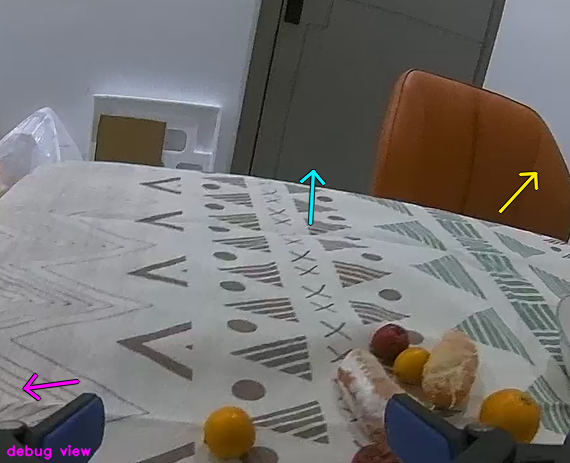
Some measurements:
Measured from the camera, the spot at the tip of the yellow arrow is 871 mm away.
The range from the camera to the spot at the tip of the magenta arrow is 211 mm.
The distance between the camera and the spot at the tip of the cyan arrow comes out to 1834 mm.
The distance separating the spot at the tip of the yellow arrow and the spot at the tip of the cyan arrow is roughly 1045 mm.
